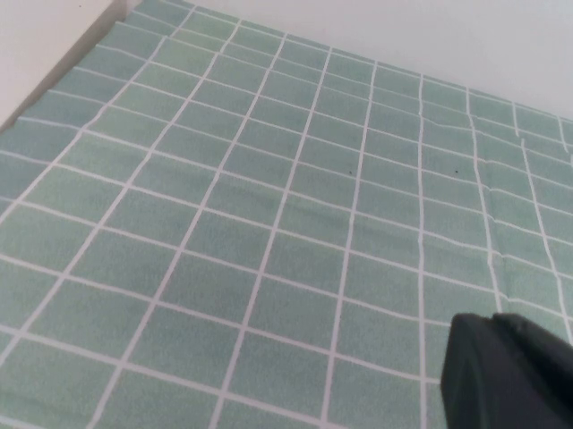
Work out how far the spot at (278,21) is from the camera's viewpoint.
Options: 58.5 centimetres | 120.7 centimetres | 248.8 centimetres

58.5 centimetres

depth from camera for the spot at (16,108)
Options: 65.4 centimetres | 40.5 centimetres

40.5 centimetres

The spot at (36,278) is how far from the camera?
Options: 30.0 centimetres | 6.6 centimetres | 14.1 centimetres

30.0 centimetres

Between the spot at (247,252) and the spot at (300,391), which is nearer the lens?
Options: the spot at (247,252) | the spot at (300,391)

the spot at (300,391)

How much is the distance from the spot at (247,252) to the spot at (222,305)?
Options: 4.5 centimetres | 3.1 centimetres

4.5 centimetres

I'd like the distance from the camera to the spot at (222,305).
Options: 20.6 centimetres | 30.8 centimetres

30.8 centimetres

Looking at this photo, what's the depth of the spot at (255,381)?
Options: 3.7 centimetres | 7.3 centimetres | 27.6 centimetres | 14.2 centimetres

27.6 centimetres

